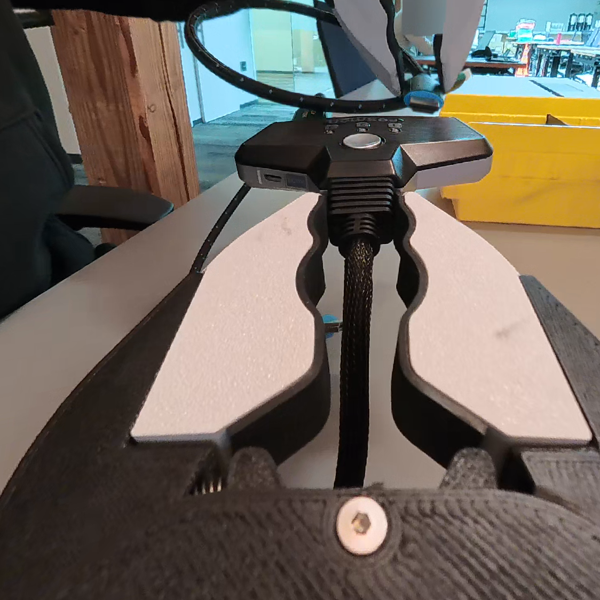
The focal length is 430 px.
1. does point column 153, row 133 sit further than 90 inches away from the lens
A: Yes
B: No
B
2. If you measured from the camera, would point column 595, row 96 or point column 81, row 109 be closer?
A: point column 81, row 109
B: point column 595, row 96
A
3. Give the 3D distance separating point column 495, row 401 and point column 555, row 251.
A: 6.9 inches
B: 13.9 inches
C: 27.8 inches
B
4. how far between point column 563, row 131 and point column 153, row 133
A: 31.8 inches
B: 52.5 inches
A
